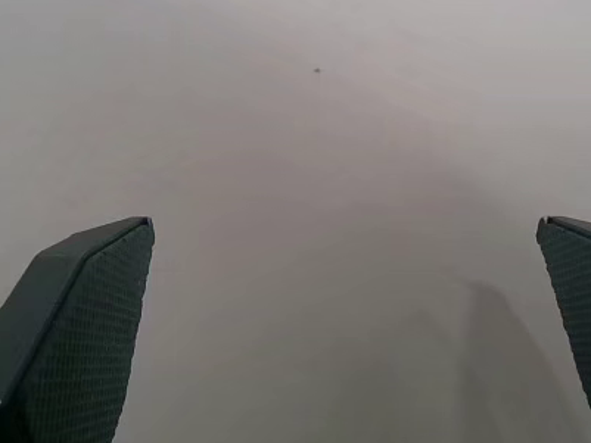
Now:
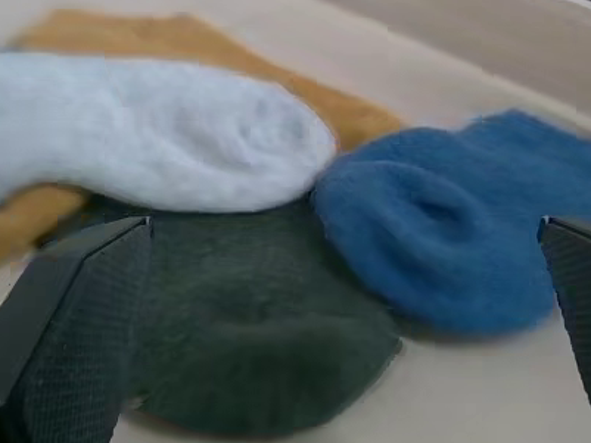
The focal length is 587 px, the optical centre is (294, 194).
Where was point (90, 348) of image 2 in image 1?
on the gripper
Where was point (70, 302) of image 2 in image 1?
on the gripper
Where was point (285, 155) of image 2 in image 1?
out of view
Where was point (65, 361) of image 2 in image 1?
on the gripper
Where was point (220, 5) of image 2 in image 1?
out of view
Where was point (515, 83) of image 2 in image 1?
out of view
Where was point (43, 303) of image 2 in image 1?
on the gripper
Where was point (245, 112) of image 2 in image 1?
out of view
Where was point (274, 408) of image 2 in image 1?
out of view
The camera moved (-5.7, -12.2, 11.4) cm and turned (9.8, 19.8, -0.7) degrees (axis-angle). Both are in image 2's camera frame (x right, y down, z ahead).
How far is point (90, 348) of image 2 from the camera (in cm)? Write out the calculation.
In image 1: it moves with the camera, so can't triangulate
Depth: about 7.4 cm
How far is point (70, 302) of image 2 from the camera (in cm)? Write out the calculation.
In image 1: it moves with the camera, so can't triangulate
Depth: about 6.9 cm
